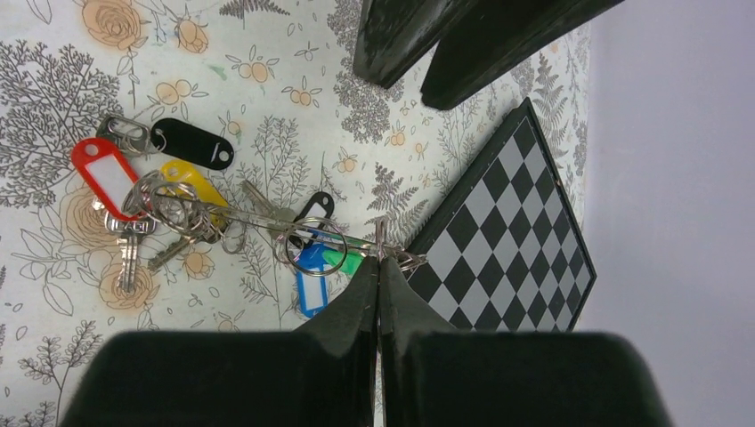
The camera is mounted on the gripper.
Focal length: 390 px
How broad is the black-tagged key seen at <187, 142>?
About 2 cm.
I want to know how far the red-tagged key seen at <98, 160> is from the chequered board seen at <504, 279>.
About 37 cm.
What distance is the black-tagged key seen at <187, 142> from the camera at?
About 23 cm.
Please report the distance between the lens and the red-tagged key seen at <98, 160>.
About 20 cm.
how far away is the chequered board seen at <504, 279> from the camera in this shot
About 42 cm.
